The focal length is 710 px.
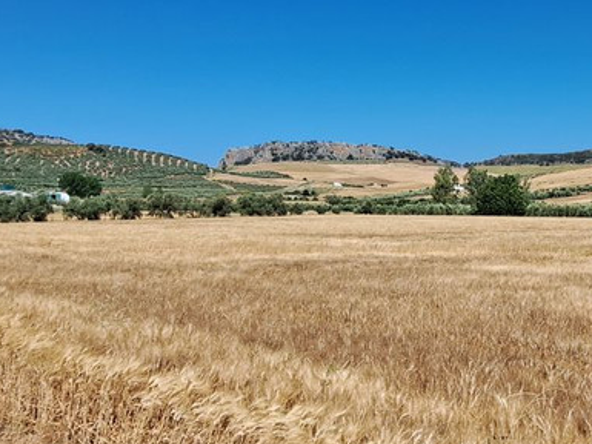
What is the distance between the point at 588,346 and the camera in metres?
7.96

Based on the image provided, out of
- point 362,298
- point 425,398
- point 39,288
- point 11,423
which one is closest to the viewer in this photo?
point 425,398

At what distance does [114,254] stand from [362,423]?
27.8 m

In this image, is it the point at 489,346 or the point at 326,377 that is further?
the point at 489,346

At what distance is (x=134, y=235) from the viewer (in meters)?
45.9

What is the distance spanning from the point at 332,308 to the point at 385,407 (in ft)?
25.3

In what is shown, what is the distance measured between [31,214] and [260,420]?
78.4 metres

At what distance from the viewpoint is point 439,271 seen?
20329 mm

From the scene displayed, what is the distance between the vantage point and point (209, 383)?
5462mm

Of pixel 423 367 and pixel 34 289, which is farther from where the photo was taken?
pixel 34 289

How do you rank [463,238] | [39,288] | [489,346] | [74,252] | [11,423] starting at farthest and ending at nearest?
[463,238], [74,252], [39,288], [489,346], [11,423]

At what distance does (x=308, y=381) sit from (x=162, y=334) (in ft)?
9.50

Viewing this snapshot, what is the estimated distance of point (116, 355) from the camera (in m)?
6.78

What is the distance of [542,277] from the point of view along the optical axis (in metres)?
17.7

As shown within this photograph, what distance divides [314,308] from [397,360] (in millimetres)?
5138

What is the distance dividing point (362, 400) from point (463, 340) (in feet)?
13.6

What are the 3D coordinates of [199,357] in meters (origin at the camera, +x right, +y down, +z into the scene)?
(-0.73, 1.16, 6.51)

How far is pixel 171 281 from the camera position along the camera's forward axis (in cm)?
1845

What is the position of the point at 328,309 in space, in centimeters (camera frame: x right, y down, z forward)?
(63, 144, 1194)

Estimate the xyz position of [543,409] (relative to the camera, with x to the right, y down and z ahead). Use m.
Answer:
(1.78, 1.36, 4.86)

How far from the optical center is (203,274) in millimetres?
21143

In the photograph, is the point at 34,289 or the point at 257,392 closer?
the point at 257,392

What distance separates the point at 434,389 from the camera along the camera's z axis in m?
5.58
